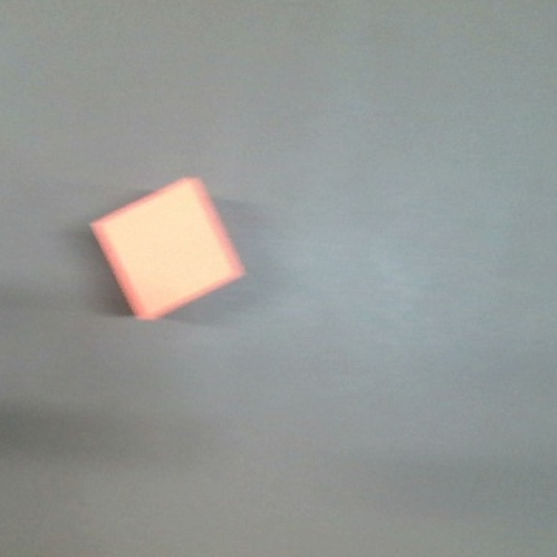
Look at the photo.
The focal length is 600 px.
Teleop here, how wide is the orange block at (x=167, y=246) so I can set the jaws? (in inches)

2.6 inches

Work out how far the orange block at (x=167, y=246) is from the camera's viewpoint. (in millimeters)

330 millimeters

